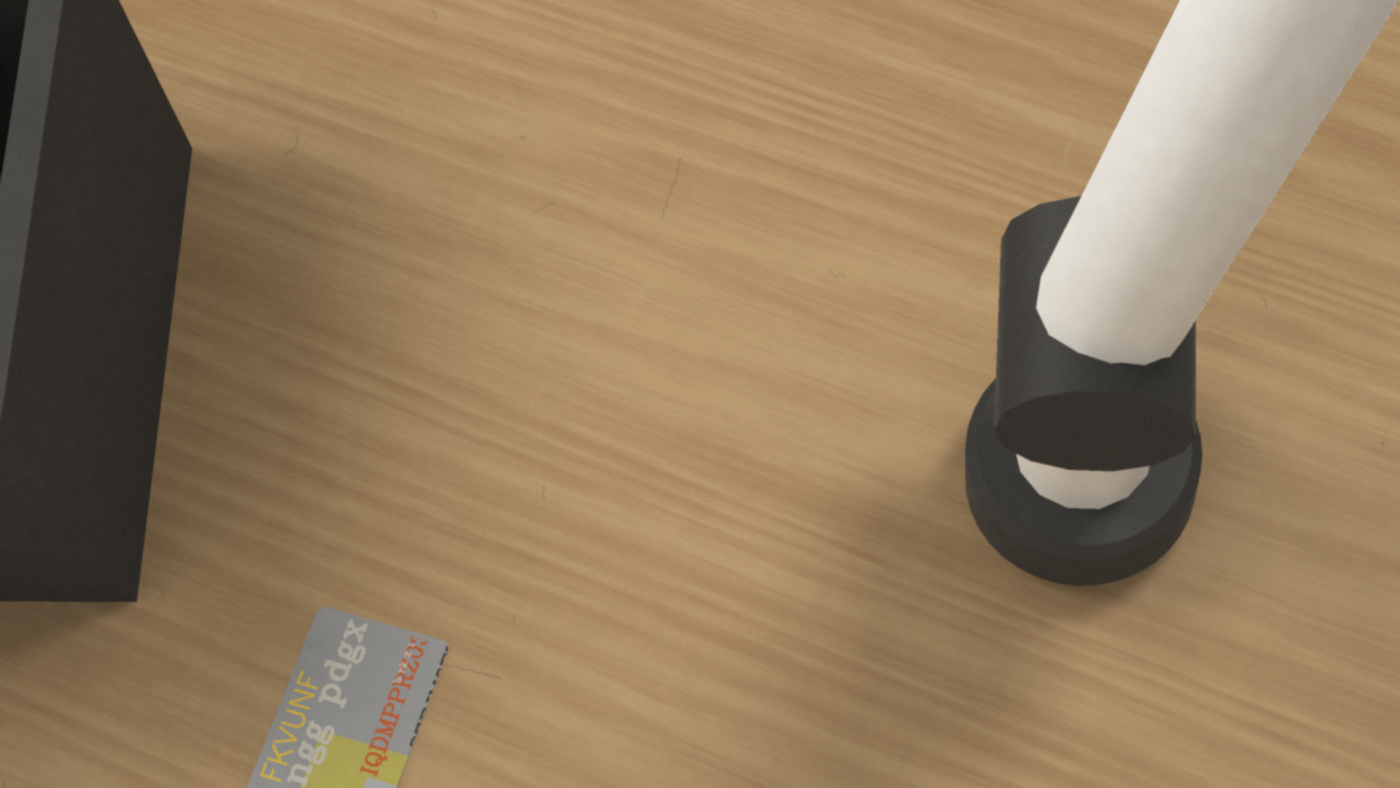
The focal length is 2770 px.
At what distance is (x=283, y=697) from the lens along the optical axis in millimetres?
1042

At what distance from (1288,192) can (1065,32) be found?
11.5 centimetres

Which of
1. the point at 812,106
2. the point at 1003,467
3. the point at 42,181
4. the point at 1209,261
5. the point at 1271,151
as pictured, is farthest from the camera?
the point at 812,106

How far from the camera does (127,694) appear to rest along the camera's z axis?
41.26 inches

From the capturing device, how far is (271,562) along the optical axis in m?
1.066

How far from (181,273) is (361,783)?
0.232 meters

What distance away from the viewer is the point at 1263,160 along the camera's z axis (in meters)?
0.772

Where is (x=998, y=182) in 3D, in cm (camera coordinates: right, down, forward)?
(12.0, -8.5, 110.9)

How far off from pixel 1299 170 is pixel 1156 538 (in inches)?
7.25

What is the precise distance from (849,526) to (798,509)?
21mm

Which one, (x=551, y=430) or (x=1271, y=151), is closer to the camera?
(x=1271, y=151)

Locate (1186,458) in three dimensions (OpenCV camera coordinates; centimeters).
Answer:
(17.9, 2.4, 101.6)

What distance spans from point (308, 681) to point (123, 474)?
0.105 meters

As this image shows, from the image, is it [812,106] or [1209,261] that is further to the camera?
[812,106]

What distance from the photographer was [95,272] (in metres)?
1.013

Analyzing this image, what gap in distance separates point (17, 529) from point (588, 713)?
0.219 meters

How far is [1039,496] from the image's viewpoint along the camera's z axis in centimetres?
101.4

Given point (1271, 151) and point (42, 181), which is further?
point (42, 181)

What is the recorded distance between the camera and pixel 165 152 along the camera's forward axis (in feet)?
3.630

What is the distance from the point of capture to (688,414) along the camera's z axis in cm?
107.8

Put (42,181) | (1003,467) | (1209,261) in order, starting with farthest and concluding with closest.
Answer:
(1003,467), (42,181), (1209,261)

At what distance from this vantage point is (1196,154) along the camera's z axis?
77.6 cm

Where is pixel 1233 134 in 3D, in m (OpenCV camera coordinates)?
(0.147, -0.071, 0.760)
